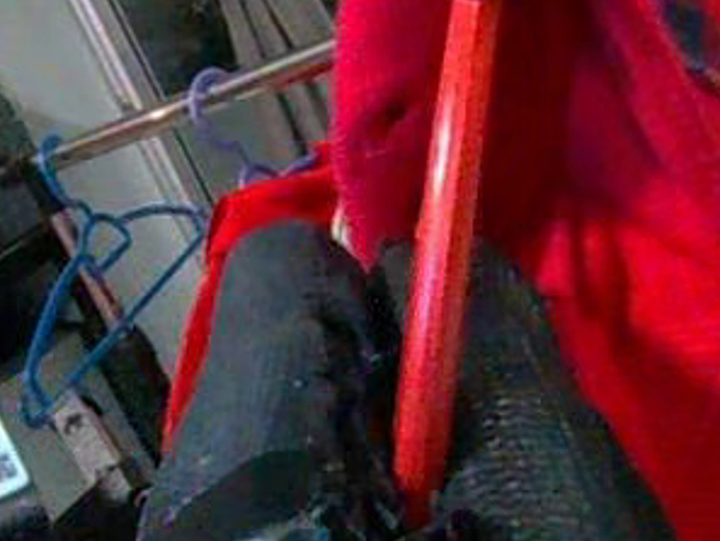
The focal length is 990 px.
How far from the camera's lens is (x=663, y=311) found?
10.1 centimetres

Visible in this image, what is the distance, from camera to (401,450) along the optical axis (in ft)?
0.214

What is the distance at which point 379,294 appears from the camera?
0.082 metres

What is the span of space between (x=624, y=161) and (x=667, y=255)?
1.1cm

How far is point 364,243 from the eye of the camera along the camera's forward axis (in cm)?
11.0

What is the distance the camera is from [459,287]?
0.068 meters

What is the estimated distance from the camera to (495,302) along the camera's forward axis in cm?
7.7

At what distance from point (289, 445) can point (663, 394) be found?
4.8 centimetres

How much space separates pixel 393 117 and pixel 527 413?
44 millimetres

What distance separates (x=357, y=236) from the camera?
11.1 cm

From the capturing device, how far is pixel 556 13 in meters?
0.097

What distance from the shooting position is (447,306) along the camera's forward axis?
67mm

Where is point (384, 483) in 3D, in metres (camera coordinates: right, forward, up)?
(0.001, 0.063, -0.013)

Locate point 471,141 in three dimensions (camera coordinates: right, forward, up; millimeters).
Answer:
(8, 72, 10)

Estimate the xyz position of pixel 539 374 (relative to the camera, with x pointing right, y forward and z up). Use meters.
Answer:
(0.012, 0.069, -0.007)
